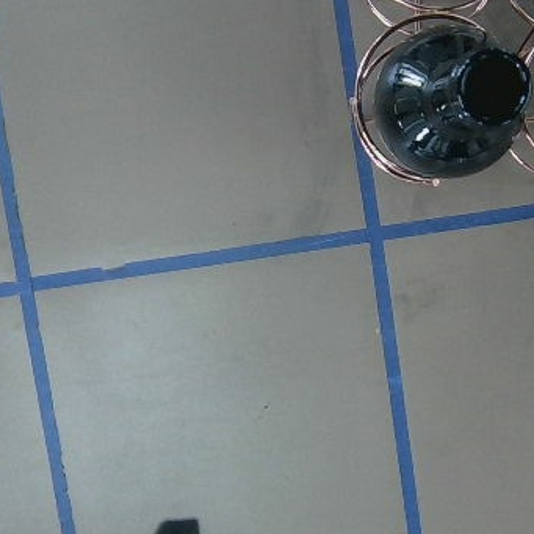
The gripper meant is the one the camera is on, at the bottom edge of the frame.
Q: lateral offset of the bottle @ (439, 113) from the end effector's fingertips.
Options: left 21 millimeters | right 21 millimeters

right 21 millimeters

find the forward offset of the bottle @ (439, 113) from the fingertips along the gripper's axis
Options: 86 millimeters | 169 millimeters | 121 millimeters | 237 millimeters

169 millimeters

